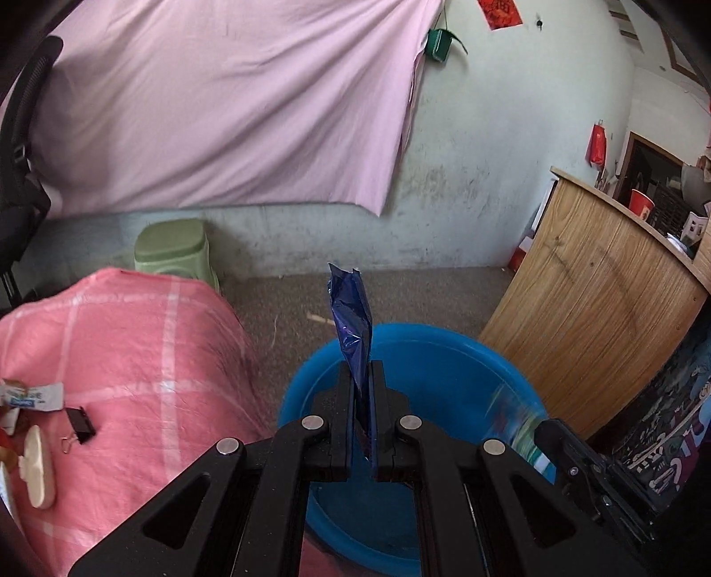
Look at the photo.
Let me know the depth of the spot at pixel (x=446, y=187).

Approximately 45.5 inches.

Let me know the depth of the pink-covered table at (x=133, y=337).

Approximately 6.0 inches.

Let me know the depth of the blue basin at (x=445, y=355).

Approximately 12.3 inches.

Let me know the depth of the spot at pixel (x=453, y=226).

Approximately 52.7 inches.

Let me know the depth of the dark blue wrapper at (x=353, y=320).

Approximately 4.6 inches.

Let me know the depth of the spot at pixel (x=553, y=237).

Approximately 17.1 inches.

